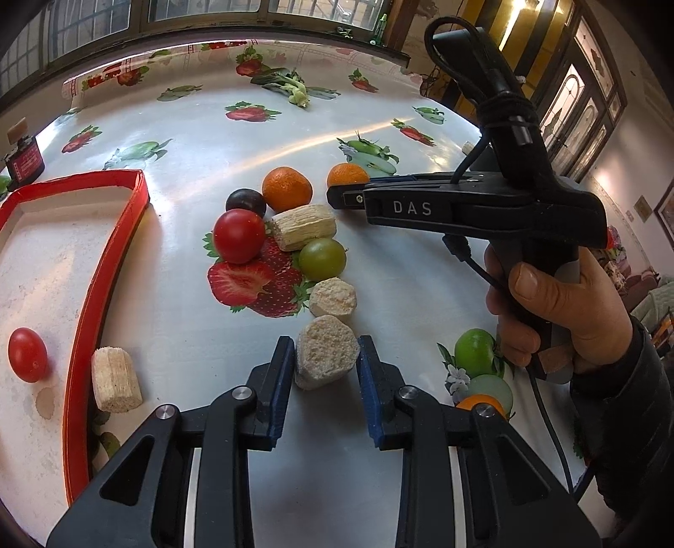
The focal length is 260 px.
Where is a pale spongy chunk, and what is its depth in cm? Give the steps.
Position in the image: (327, 356)
Edges: (296, 352), (358, 354)
Apparent span = sqrt((358 - 296)^2 + (354 - 352)^2) = 62 px
Actual span: about 2.6 cm
Depth = focal length * actual span / apparent span = 260 * 2.6 / 62 = 10.9 cm
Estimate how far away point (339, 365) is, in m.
0.103
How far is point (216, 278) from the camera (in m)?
0.147
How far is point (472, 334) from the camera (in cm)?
16.5
